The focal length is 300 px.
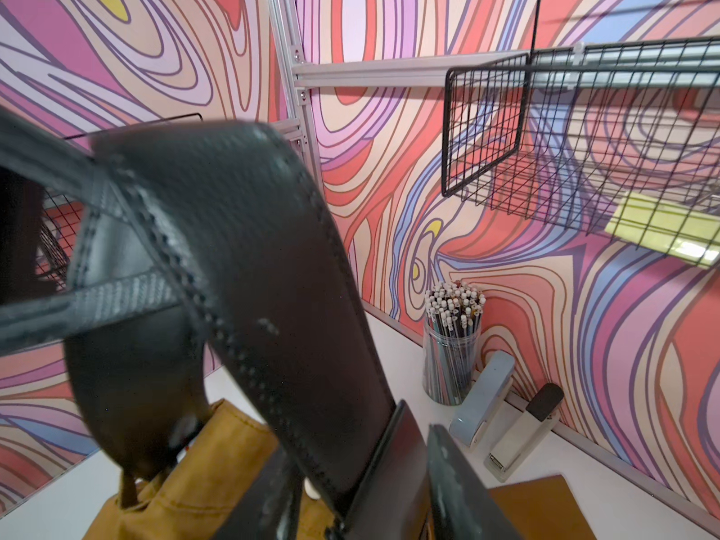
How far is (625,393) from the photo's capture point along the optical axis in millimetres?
399

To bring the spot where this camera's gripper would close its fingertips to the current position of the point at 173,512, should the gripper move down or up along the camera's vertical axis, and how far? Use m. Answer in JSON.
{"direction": "down", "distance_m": 0.033}

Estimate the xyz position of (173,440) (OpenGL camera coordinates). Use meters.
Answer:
(-0.074, -0.063, -0.122)

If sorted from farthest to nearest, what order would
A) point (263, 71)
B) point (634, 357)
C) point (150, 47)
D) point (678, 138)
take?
point (263, 71)
point (150, 47)
point (634, 357)
point (678, 138)

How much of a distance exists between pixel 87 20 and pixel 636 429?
89.2cm

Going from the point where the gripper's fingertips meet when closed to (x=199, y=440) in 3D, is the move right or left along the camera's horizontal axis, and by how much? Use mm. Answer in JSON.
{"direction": "left", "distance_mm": 69}

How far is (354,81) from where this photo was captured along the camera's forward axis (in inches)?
18.61

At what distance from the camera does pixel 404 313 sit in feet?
2.19

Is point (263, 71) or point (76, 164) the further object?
point (263, 71)

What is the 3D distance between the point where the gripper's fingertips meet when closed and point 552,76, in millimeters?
346

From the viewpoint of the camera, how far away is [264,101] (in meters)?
0.58

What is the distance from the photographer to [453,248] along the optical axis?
510mm

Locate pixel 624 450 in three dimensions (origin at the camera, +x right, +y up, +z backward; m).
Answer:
(0.383, -0.243, -0.425)

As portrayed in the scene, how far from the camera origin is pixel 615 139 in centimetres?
30.7

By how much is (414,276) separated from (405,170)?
0.19 meters

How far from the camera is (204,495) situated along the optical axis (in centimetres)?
12.1

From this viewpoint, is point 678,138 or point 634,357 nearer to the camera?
point 678,138

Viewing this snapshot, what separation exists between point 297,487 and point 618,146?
407 mm

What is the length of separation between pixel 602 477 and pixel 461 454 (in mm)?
499

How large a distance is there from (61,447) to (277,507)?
0.70 meters

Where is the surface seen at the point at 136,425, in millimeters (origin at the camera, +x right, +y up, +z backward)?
(-77, -50, -106)

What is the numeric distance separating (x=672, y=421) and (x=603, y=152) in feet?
1.09

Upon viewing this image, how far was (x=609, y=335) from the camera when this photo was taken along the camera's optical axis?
15.27 inches

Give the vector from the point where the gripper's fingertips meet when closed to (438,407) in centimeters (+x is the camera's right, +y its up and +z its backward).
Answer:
(13.0, -16.7, -41.4)

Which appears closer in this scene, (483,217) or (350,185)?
(483,217)

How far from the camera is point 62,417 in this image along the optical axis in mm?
503

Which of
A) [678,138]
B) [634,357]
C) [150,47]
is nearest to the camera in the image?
[678,138]
